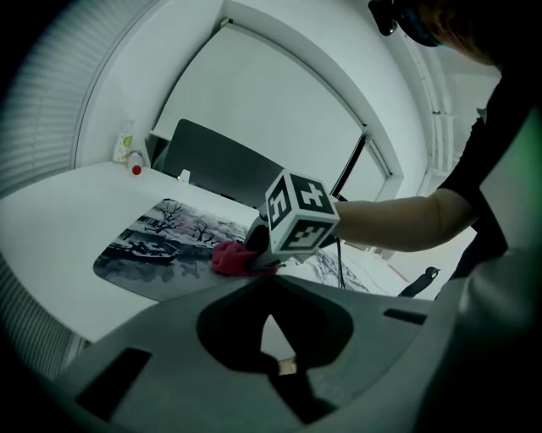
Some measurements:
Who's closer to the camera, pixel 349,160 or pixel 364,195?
pixel 349,160

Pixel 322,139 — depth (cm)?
78.3

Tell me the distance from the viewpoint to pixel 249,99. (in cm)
55.8

